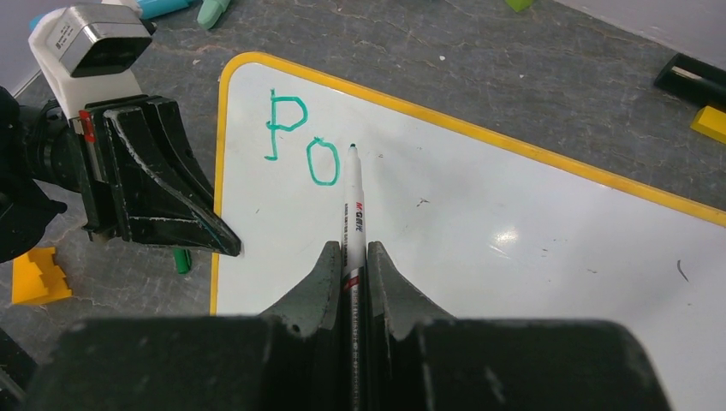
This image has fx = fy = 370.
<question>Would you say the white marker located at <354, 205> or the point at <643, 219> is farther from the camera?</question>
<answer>the point at <643, 219></answer>
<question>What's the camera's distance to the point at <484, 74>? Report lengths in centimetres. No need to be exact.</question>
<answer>45 cm</answer>
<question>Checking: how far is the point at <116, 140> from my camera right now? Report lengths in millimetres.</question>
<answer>240 mm</answer>
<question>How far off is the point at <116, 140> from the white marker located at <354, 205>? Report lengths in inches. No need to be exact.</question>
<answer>7 in</answer>
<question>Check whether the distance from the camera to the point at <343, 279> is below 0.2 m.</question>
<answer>yep</answer>
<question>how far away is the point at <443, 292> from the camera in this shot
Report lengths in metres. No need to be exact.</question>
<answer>0.23 m</answer>
